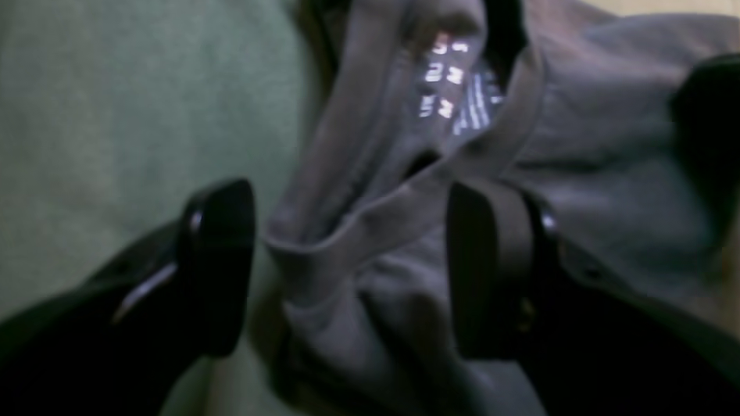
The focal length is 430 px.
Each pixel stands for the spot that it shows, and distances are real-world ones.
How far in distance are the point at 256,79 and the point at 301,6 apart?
0.041m

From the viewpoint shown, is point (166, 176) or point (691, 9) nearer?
point (166, 176)

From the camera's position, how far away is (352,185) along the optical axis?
0.153 m

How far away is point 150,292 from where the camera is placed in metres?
0.071

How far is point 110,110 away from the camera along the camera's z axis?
14.1cm

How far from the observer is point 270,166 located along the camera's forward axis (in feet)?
0.537

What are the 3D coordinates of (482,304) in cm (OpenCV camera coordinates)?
(2.3, 2.0, 8.6)

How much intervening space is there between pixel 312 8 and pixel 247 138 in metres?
0.068

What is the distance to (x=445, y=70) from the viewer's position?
166mm

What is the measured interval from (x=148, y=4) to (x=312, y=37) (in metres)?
0.063

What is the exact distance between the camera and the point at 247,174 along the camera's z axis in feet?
0.520

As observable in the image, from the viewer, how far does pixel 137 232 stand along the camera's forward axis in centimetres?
13.8

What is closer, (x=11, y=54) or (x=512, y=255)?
(x=512, y=255)

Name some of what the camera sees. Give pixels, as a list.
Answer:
- t-shirt [395, 206]

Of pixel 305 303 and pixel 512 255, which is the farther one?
pixel 305 303

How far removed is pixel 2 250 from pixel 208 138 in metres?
0.071

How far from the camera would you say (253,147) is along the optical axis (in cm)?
16.2

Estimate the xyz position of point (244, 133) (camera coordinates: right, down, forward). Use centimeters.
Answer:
(-4.8, -2.8, 16.1)
